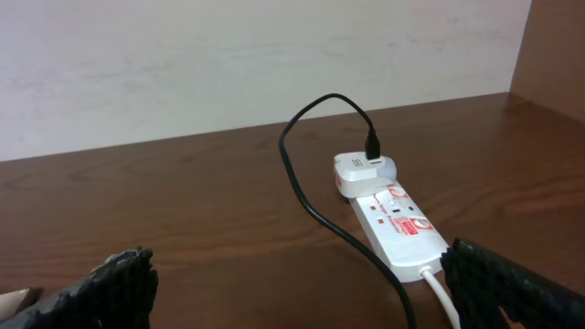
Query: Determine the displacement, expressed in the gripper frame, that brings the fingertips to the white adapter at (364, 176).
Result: 83 mm right, 83 mm down, 230 mm forward
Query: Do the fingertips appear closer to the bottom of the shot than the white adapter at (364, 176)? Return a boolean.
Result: True
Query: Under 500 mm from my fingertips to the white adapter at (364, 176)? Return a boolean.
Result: True
